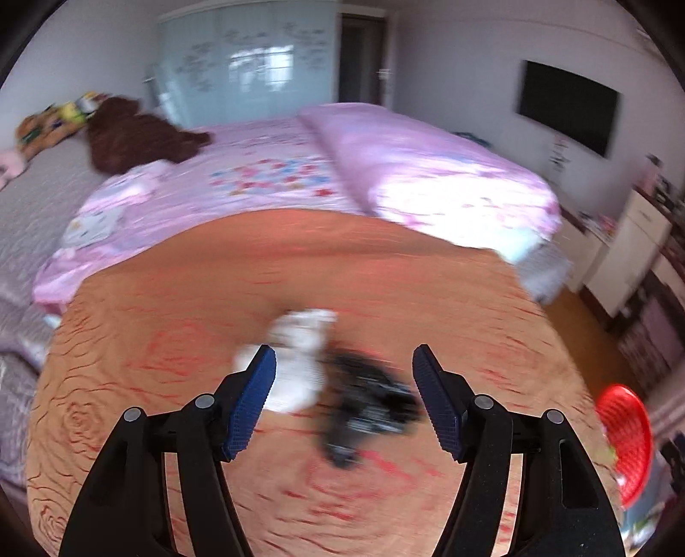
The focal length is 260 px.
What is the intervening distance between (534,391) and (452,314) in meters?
0.120

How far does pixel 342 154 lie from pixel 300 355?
786 millimetres

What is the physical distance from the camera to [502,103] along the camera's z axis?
162.1 centimetres

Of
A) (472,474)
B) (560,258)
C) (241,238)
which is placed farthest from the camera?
(560,258)

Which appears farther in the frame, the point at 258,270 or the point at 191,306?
the point at 258,270

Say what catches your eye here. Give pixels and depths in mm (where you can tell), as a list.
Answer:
- black plastic bag (368,403): 141 mm
- white crumpled tissue (300,364): 162 mm
- orange rose-patterned cover (171,321): 218 mm
- brown plush toy (133,137)

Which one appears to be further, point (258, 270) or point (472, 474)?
point (258, 270)

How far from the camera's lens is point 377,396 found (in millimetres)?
147

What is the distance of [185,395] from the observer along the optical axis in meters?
0.169

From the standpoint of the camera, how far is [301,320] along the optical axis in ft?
0.608

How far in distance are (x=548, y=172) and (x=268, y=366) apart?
2303 mm

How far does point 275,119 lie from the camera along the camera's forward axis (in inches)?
71.43

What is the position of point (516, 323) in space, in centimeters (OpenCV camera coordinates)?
(19.3, 4.2, 24.6)

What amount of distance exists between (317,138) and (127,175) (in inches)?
37.02

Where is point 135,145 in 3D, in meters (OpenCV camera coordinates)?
(-0.984, -0.664, 0.832)

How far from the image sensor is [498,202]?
673 millimetres

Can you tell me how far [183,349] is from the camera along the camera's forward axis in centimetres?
19.9

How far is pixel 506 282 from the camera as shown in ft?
0.965
